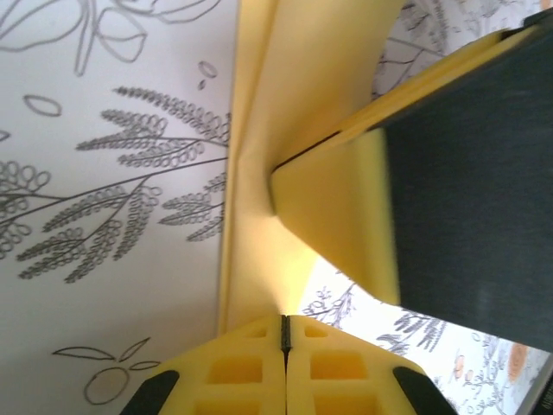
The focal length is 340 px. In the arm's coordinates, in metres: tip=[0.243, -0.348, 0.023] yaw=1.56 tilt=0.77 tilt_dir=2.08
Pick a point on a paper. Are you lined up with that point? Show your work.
Paper: at (116, 86)
Going straight down, the gripper lands at: (271, 323)
Error right in the image ≈ -0.039 m
Error up in the image ≈ 0.062 m
Image right, in the arm's axes = (cos(yaw), sin(yaw)) = (cos(1.56), sin(1.56)) = (0.011, 1.000)
Image up, in the arm's axes = (-sin(yaw), cos(yaw)) = (-1.000, 0.011)
Move = error right · image right + error up · image up = -0.039 · (0.011, 1.000) + 0.062 · (-1.000, 0.011) = (-0.062, -0.038) m
Target = tip + move = (0.243, -0.348) + (-0.062, -0.038) = (0.181, -0.386) m
Distance to move = √((-0.062)² + (-0.038)²) = 0.073 m
Lined up (within 0.02 m)? 0.073 ≥ 0.02, so no
